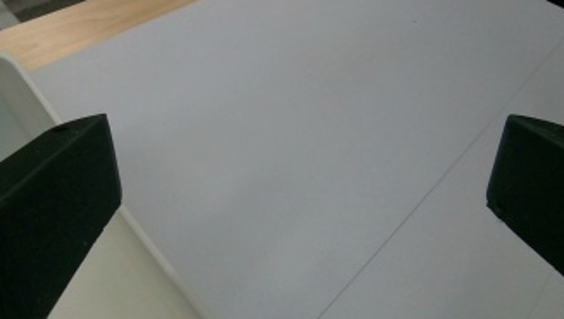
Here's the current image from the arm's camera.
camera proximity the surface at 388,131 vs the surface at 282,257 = surface at 282,257
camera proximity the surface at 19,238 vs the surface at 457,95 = surface at 19,238
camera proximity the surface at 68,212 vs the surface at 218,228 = surface at 68,212
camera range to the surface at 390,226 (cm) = 26
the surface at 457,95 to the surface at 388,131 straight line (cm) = 9
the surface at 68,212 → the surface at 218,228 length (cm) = 18
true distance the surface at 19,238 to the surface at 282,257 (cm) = 19
